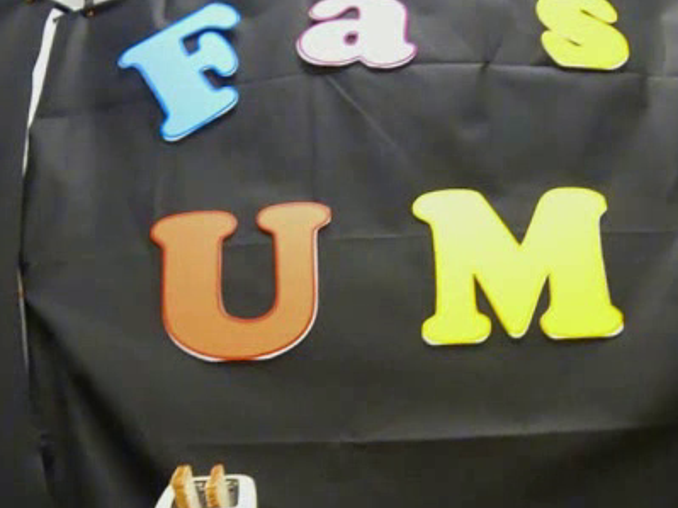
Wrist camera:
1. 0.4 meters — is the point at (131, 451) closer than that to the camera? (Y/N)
N.
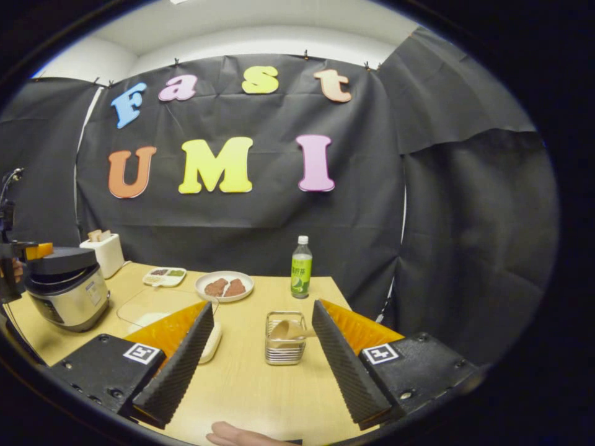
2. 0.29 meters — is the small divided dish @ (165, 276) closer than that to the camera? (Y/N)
N.
